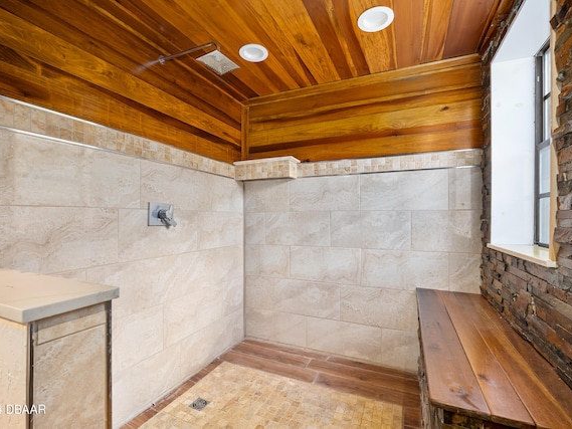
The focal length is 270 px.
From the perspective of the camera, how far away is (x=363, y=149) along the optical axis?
2231 mm

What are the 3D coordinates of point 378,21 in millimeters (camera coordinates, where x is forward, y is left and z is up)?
(1565, -538, 1124)

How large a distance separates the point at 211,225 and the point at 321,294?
43.9 inches

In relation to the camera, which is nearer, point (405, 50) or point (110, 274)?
point (110, 274)

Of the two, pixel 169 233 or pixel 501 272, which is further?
pixel 169 233

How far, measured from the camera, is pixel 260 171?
2457mm

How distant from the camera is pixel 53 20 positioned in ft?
4.25

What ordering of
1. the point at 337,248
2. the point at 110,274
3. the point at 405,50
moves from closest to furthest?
the point at 110,274
the point at 405,50
the point at 337,248

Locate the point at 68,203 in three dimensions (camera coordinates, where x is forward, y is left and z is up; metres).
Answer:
(1.36, 1.10, 0.06)

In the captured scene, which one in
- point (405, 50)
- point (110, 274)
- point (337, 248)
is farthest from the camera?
point (337, 248)

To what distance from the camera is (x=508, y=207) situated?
5.42 ft

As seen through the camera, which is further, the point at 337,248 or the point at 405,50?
the point at 337,248

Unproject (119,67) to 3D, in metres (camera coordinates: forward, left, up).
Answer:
(1.59, 0.99, 0.87)

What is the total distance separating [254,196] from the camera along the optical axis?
2626mm

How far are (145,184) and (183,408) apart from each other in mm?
1458

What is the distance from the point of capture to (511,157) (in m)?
1.65

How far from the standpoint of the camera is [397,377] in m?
2.01

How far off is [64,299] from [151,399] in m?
1.55

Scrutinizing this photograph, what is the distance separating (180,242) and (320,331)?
140cm

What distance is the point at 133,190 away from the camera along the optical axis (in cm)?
165

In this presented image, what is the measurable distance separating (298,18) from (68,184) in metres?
1.54

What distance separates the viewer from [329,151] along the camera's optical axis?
2347 mm

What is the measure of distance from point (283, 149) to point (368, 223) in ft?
3.39
